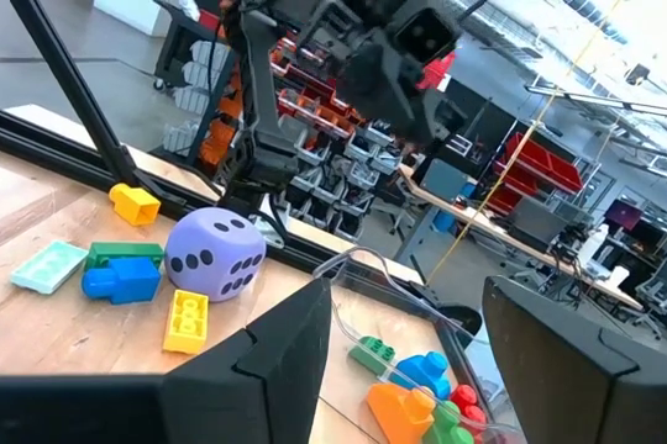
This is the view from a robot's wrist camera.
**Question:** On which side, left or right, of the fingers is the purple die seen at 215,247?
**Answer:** left

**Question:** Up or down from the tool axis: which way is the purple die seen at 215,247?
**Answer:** down

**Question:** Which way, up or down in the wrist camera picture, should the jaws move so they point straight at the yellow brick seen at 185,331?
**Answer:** down

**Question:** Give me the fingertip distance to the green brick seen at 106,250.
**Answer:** 0.377 metres

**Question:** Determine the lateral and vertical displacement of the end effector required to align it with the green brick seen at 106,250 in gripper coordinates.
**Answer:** 0.263 metres to the left, 0.102 metres down

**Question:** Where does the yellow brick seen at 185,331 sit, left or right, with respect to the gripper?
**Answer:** left

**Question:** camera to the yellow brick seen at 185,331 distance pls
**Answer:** 0.357 metres

